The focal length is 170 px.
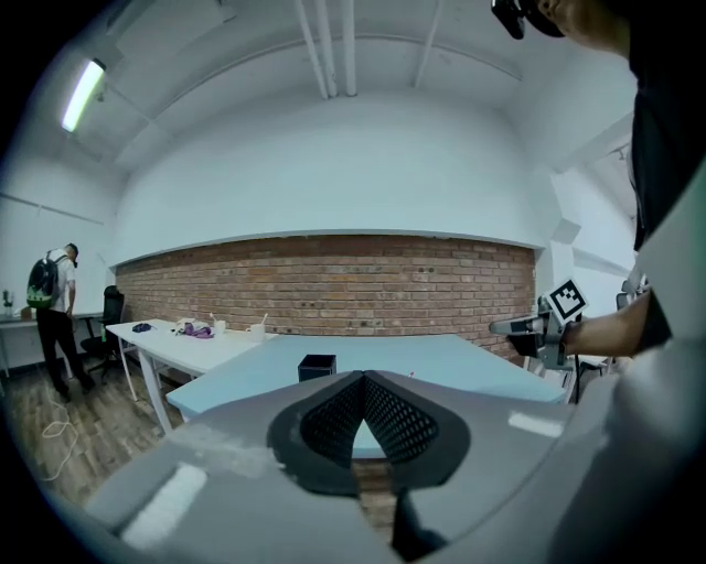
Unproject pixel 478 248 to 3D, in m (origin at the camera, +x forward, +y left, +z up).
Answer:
(0.989, -0.848, 0.258)

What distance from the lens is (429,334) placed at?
0.991 metres

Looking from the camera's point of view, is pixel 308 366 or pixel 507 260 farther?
pixel 507 260

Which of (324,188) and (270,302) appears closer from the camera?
(324,188)

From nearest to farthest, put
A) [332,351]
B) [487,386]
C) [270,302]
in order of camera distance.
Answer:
[487,386] < [332,351] < [270,302]

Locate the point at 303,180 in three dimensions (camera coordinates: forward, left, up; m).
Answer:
(0.913, 0.323, 0.660)

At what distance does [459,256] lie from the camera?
3.269ft

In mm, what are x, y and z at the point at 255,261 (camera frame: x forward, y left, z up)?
(1037, 688, 164)

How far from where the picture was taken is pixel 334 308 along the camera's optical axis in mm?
1020

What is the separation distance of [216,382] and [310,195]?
1013mm

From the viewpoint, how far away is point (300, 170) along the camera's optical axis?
915 mm

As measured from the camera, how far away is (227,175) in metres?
0.930

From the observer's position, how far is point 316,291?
1.027 metres

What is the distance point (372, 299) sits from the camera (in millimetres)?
1015

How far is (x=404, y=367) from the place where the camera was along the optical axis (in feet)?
1.947

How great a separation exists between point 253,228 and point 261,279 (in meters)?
0.336

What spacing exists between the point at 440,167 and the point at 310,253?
1.025 meters

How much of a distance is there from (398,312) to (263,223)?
100.7cm

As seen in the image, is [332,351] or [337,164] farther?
[337,164]

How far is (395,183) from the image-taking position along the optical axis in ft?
2.933

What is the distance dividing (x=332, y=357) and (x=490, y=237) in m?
1.136

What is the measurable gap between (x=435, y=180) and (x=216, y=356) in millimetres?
1519

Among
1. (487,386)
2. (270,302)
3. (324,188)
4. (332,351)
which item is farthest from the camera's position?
(270,302)
